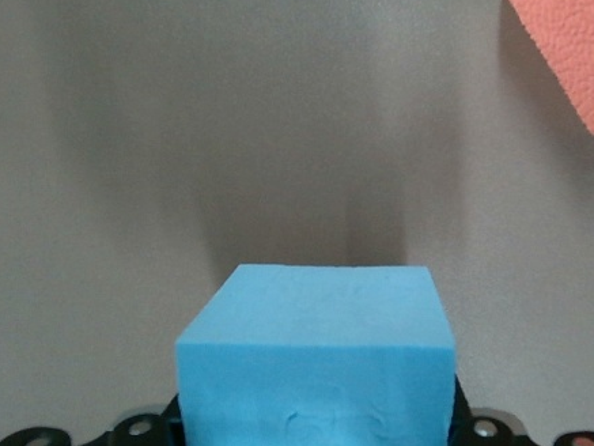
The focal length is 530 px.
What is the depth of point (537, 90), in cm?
18.8
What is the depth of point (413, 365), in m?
0.11
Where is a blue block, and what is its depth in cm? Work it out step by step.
Pixel: (318, 369)
Edges: (180, 391), (453, 391)
Span in pixels = 453 - 180 = 273 px
Actual span ≈ 5.6 cm
Depth = focal length × actual span / span in pixels = 530 × 5.6 / 273 = 10.9 cm
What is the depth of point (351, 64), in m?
0.19
